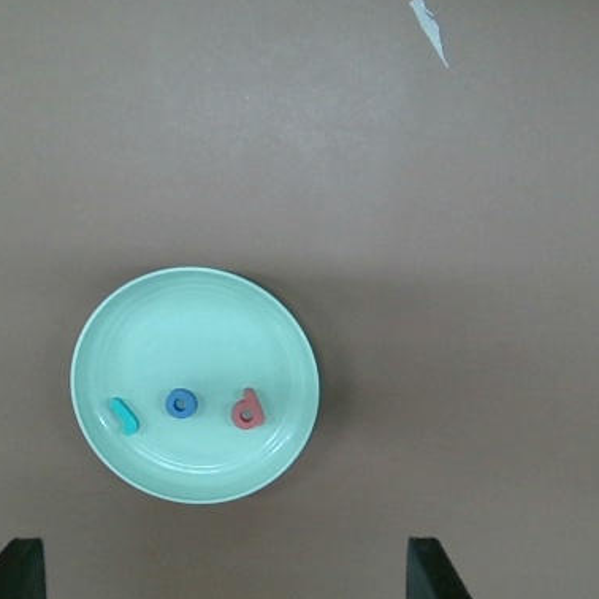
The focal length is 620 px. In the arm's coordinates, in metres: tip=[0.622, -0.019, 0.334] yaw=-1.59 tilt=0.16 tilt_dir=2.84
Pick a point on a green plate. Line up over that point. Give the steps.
Green plate: at (200, 328)
Spot straight below the gripper: (271, 298)
Gap right in the image ≈ -0.058 m
Gap up in the image ≈ -0.028 m
Image right, in the arm's axes = (cos(yaw), sin(yaw)) = (cos(-1.59), sin(-1.59)) = (-0.019, -1.000)
Image up, in the arm's axes = (-sin(yaw), cos(yaw)) = (1.000, -0.019)
Move = gap right · image right + gap up · image up = -0.058 · (-0.019, -1.000) + (-0.028) · (1.000, -0.019) = (-0.027, 0.059) m
Goal = tip + move = (0.622, -0.019) + (-0.027, 0.059) = (0.595, 0.040) m
Length of the move = √((-0.027)² + 0.059²) = 0.065 m
Lined up already (within 0.02 m)? 0.065 ≥ 0.02, so no
